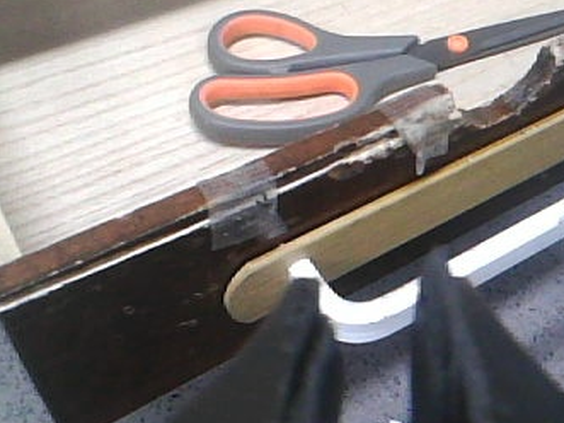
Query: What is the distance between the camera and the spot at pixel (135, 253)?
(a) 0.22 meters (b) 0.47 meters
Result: (a)
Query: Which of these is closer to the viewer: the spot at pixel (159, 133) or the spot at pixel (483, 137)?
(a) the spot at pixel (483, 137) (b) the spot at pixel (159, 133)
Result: (a)
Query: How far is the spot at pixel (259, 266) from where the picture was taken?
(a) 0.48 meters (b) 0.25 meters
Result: (b)
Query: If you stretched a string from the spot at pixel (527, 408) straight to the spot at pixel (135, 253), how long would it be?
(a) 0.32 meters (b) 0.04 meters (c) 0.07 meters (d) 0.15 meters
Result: (d)
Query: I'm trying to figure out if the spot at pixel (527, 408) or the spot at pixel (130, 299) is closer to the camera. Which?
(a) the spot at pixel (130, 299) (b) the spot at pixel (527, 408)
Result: (b)
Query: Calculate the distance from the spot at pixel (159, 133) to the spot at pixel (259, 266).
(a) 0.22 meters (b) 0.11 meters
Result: (b)
